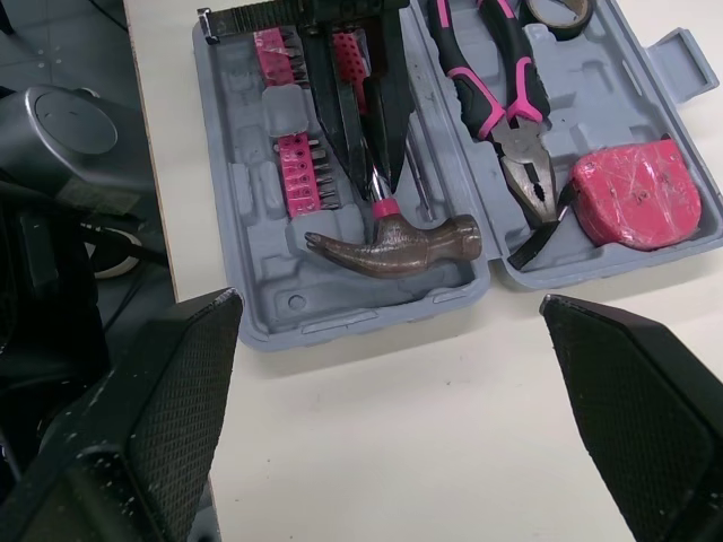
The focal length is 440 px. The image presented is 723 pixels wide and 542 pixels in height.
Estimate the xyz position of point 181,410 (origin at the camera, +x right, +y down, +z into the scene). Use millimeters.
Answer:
(-28, 21, 67)

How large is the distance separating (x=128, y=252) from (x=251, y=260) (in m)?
0.79

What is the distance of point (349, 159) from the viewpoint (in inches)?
7.47

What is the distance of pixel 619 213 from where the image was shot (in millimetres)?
208

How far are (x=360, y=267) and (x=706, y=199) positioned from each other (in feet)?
0.57

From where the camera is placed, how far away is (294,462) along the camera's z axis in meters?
0.20

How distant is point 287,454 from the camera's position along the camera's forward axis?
0.643 feet

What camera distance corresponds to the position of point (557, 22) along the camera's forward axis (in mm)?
259

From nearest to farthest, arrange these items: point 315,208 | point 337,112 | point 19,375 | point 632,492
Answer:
point 632,492 → point 337,112 → point 315,208 → point 19,375

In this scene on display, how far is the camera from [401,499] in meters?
0.19

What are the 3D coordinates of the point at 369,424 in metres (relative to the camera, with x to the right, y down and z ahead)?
(0.003, 0.068, 0.200)

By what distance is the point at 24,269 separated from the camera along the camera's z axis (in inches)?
9.30

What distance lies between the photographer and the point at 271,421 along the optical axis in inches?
7.87

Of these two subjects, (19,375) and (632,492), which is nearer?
(632,492)

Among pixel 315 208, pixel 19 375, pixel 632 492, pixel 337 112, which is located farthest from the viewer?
pixel 19 375

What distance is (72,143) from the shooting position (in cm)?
30.7

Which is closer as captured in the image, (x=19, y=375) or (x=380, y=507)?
(x=380, y=507)

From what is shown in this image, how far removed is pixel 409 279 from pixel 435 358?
39mm

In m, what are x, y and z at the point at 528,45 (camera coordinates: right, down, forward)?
(0.091, -0.126, 0.245)

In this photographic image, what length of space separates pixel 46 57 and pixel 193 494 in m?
1.43

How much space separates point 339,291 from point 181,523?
5.83 inches

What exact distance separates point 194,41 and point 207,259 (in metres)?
0.12
